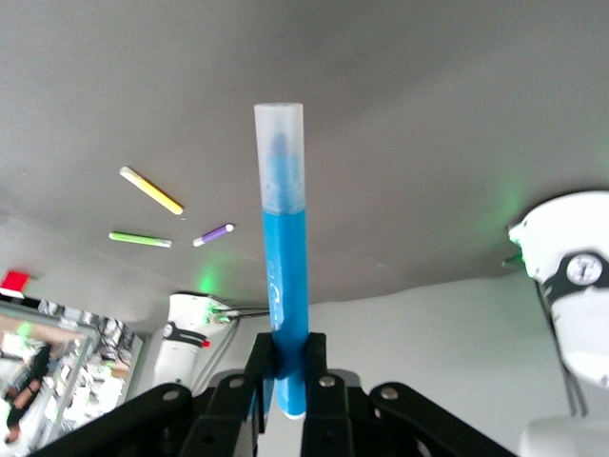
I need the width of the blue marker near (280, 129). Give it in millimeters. Approximately 14 millimeters
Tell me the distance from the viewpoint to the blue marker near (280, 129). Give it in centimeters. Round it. Approximately 11 centimeters
